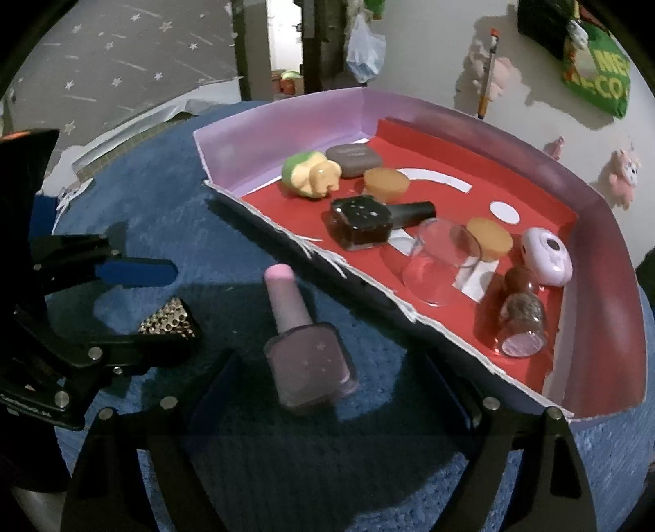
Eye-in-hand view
depth of the mauve nail polish bottle at [307, 360] - 10.0 centimetres
estimated 3D distance, the cylinder at [168, 323] to the dark polish bottle at [364, 221] - 12.4 centimetres
depth at point [274, 202] - 19.2 centimetres
point [359, 440] camera depth - 9.5 centimetres
shallower of the dark polish bottle at [364, 221] and the cylinder at [168, 323] - the cylinder
front-most of point [264, 397], point [270, 233] - point [264, 397]
